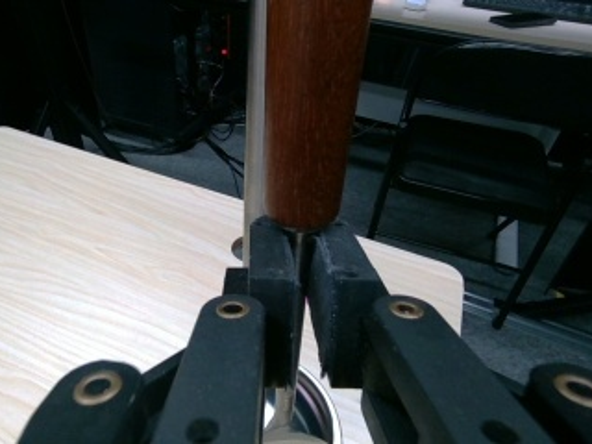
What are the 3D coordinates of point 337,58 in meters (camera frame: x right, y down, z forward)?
(0.008, -0.030, 0.075)

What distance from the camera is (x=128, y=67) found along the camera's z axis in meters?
1.502

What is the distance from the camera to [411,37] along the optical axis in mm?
969

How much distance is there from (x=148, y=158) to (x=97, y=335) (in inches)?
59.00

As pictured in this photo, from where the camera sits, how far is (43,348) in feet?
1.198

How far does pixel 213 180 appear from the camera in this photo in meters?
1.671

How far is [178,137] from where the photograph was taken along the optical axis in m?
1.706

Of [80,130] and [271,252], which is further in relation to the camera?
[80,130]

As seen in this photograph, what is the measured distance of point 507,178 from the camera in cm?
105.7

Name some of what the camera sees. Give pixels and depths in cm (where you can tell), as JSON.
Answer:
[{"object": "pole", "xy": [256, 119]}, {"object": "handle", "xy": [315, 102], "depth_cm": 7.8}]

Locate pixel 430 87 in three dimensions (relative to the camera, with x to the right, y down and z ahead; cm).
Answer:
(30.1, -30.4, 93.8)

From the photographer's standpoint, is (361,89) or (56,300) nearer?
(56,300)

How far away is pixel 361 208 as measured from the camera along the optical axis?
5.335 feet

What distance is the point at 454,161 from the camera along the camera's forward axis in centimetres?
109.7

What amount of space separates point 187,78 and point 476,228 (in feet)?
4.277

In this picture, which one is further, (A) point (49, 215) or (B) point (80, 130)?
(B) point (80, 130)

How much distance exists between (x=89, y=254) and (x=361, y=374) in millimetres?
463

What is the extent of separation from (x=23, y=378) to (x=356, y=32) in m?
0.410
